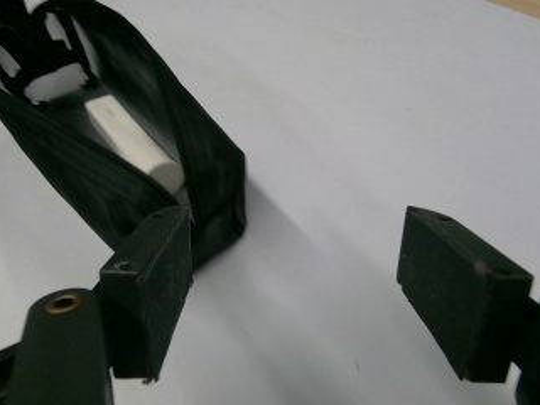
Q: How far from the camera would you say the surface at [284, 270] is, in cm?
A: 18.5
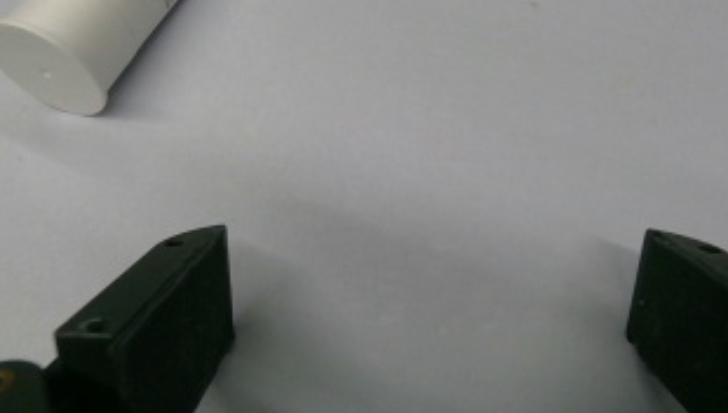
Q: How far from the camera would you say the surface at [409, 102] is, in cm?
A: 13.1
